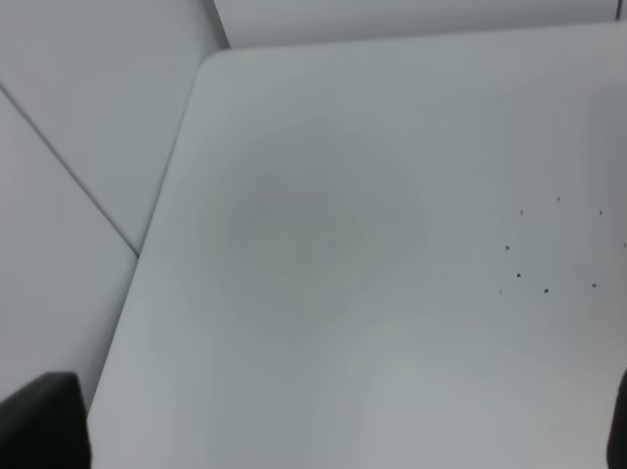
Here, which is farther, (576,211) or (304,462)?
(576,211)

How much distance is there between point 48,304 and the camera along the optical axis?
1.683ft

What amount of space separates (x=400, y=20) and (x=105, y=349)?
43.2 cm

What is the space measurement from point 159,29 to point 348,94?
0.621 feet

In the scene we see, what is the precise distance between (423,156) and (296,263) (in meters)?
0.150

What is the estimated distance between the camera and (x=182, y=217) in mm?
640

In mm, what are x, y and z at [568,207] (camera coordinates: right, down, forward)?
(201, -21, 552)

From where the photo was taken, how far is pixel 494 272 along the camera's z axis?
0.533 metres

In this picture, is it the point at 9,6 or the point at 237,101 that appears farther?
the point at 237,101

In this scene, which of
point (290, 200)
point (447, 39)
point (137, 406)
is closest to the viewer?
point (137, 406)

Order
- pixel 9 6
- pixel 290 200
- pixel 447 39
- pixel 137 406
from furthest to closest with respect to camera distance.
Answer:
pixel 447 39 → pixel 290 200 → pixel 137 406 → pixel 9 6

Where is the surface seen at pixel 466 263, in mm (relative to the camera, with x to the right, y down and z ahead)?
(119, 23, 543)

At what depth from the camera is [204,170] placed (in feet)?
2.200

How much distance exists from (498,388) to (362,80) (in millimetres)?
346

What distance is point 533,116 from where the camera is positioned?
61.7 cm

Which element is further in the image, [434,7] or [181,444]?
[434,7]

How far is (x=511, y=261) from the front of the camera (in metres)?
0.534

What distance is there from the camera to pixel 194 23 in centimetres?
75.4

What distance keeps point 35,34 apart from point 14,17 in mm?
22

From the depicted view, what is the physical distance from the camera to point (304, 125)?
0.676 meters

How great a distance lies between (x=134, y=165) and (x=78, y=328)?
15.9 centimetres

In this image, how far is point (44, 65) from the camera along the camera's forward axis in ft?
1.675

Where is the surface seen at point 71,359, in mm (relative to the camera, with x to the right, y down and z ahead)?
(-183, 95, 539)
